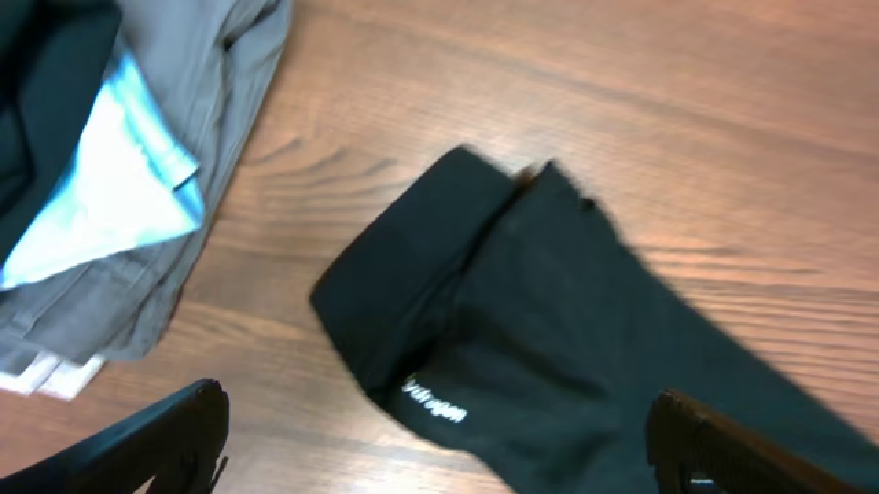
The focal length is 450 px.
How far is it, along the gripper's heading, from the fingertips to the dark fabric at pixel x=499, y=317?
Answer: 178 mm
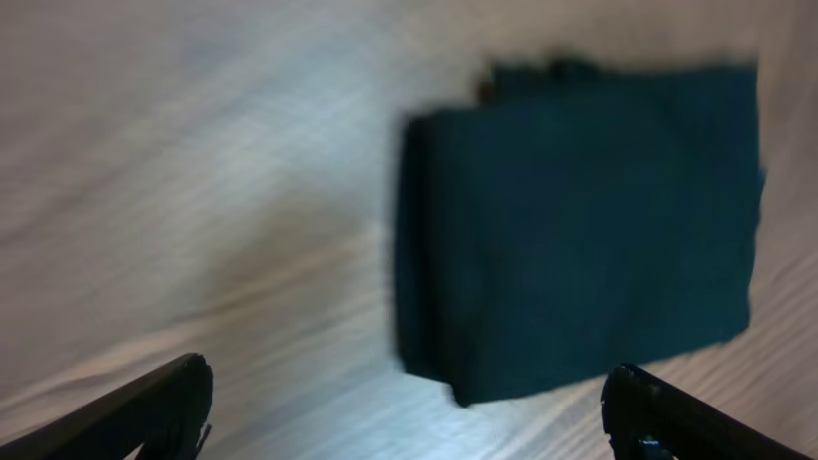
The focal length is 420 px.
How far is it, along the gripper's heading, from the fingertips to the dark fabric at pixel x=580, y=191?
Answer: 150 mm
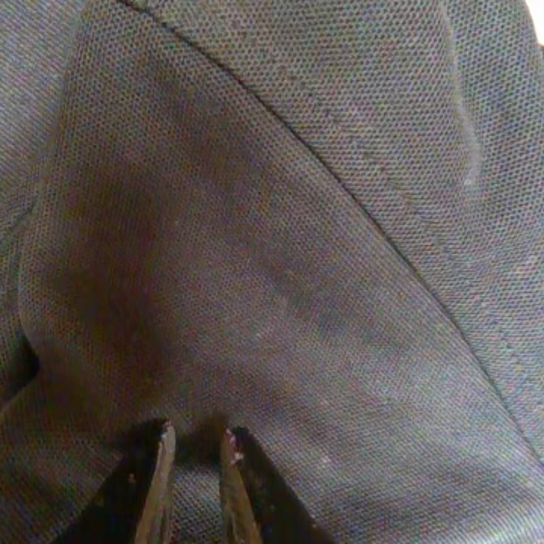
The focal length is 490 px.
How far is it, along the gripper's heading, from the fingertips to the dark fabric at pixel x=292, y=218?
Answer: 25 mm
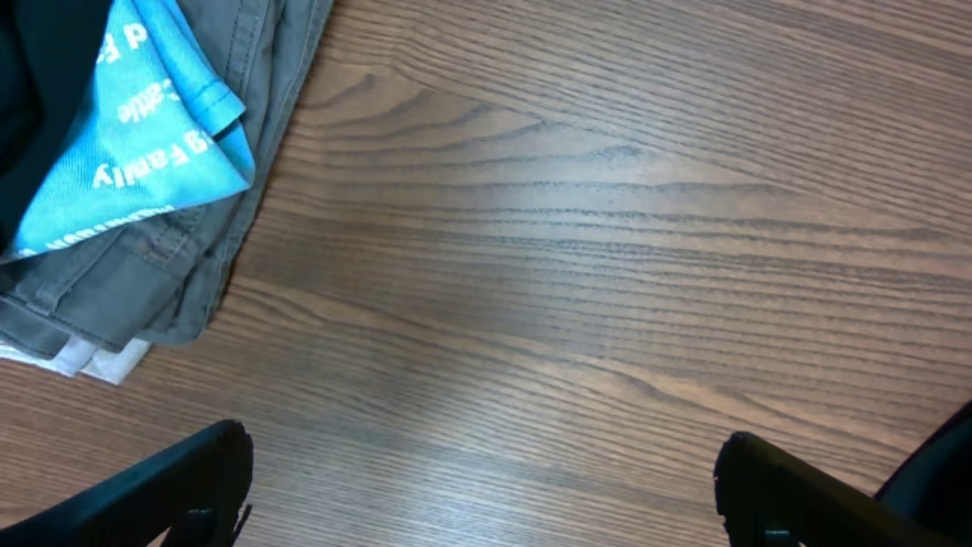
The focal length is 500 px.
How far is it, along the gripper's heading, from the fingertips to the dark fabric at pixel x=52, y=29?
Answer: 114 mm
